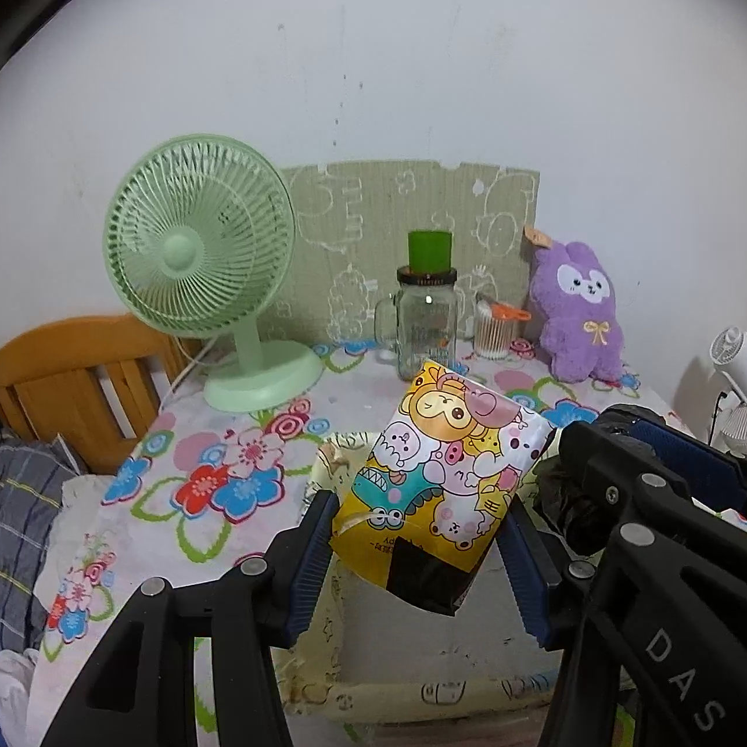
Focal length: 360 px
- To tow the green desk fan over to the yellow cartoon-printed soft pack, which way should the robot drag it, right or left?
- right
- Cutting a strip off one side of this photo to lose the green desk fan but keep the yellow cartoon-printed soft pack, which side should I cut, left or right?
- left
- Which of the yellow cartoon-printed soft pack or the green lid would a wiper moving upward from the image's bottom border reach sooner?
- the yellow cartoon-printed soft pack
- If the camera fired its flash, would the yellow cartoon-printed soft pack catch more of that light than the green desk fan?
- yes
